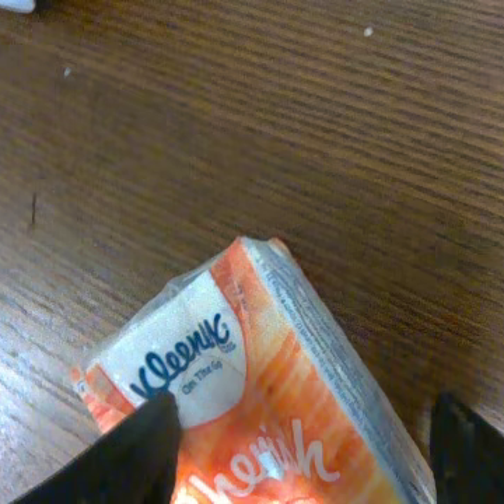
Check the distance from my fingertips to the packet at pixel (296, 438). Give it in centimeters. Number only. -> 0.6
